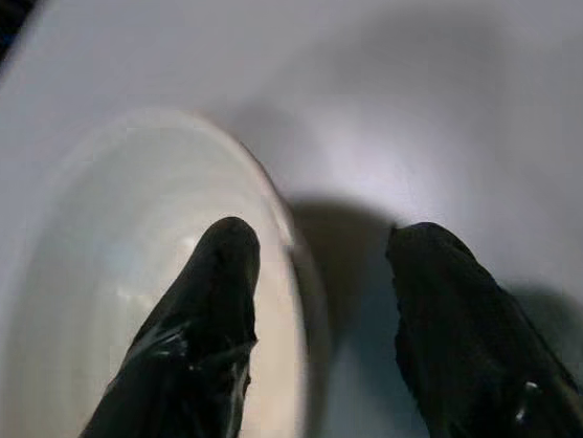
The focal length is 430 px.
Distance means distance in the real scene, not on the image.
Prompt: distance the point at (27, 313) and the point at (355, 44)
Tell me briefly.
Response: They're about 0.171 m apart.

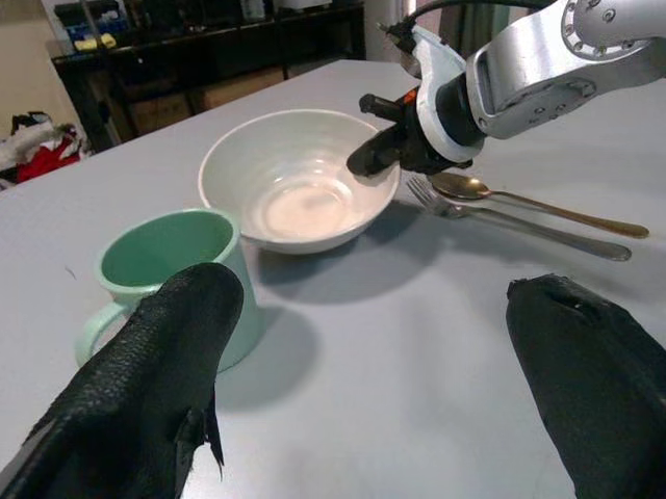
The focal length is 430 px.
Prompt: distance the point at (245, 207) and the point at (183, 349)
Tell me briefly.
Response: They're about 0.327 m apart.

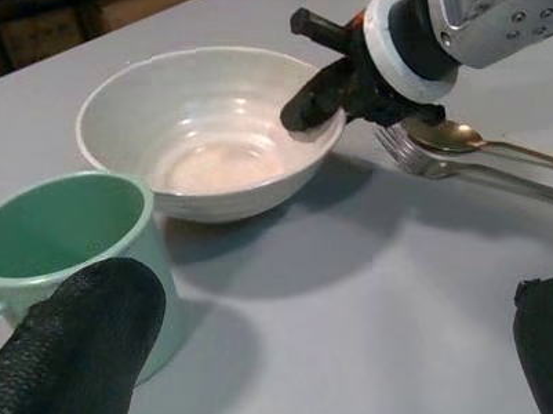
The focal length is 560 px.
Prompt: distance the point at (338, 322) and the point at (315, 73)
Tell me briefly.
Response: They're about 0.167 m apart.

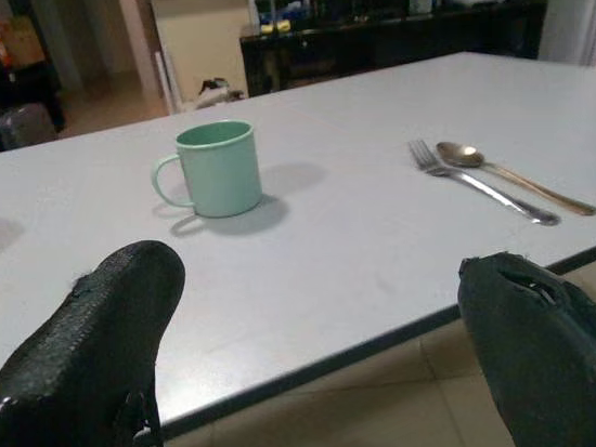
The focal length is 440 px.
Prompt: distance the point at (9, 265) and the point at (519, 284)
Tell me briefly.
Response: They're about 0.431 m apart.

